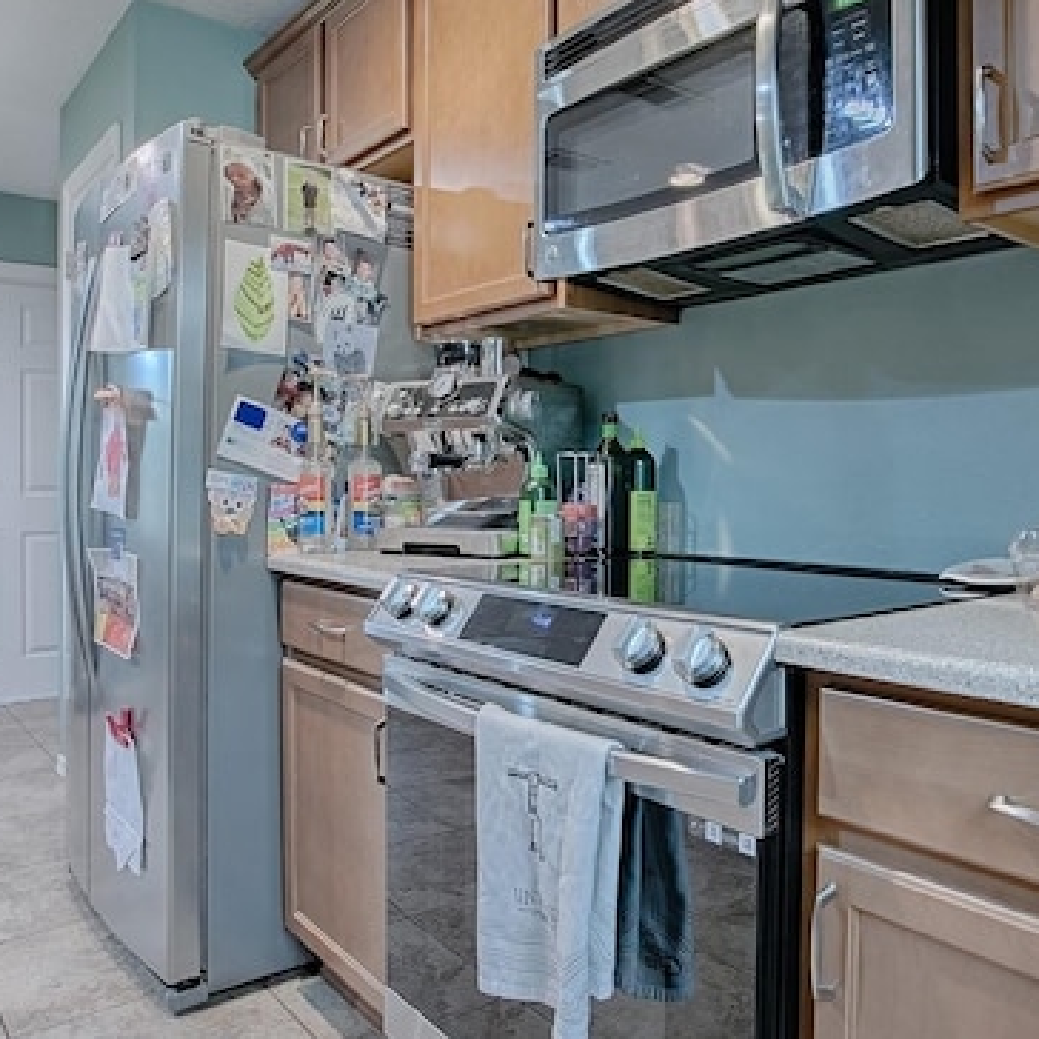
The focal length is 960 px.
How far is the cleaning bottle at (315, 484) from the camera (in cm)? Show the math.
Edges: (315, 400), (315, 550)
Real size ≈ 32.5 cm
Size in pixels = 550 − 400 = 150 px
Distance from the camera = focal length × real size / size in pixels = 960 × 32.5 / 150 = 208.0 cm
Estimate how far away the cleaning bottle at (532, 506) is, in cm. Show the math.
Edges: (543, 453), (520, 550)
Real size ≈ 21.2 cm
Size in pixels = √((543 − 520)² + (550 − 453)²) = 100 px
Distance from the camera = focal length × real size / size in pixels = 960 × 21.2 / 100 = 203.5 cm
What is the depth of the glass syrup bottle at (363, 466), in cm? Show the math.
Edges: (364, 403), (357, 547)
Real size ≈ 32.2 cm
Size in pixels = √((364 − 357)² + (547 − 403)²) = 144 px
Distance from the camera = focal length × real size / size in pixels = 960 × 32.2 / 144 = 214.7 cm
